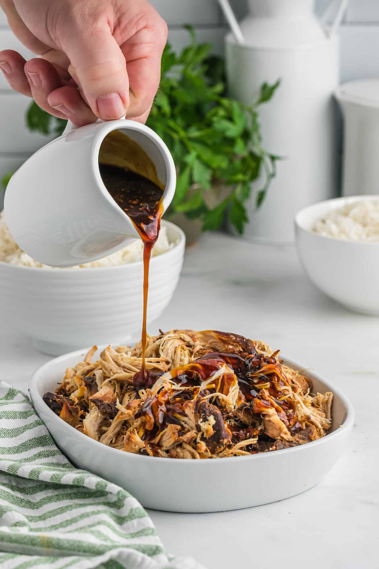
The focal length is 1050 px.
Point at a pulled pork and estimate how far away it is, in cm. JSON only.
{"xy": [191, 398], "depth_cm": 71.9}
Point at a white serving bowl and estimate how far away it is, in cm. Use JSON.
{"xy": [193, 472], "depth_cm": 67.0}
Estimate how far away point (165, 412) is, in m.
0.707
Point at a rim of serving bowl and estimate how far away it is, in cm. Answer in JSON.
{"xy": [140, 458], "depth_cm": 67.6}
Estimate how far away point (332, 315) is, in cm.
103.4
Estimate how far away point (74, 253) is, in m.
0.734
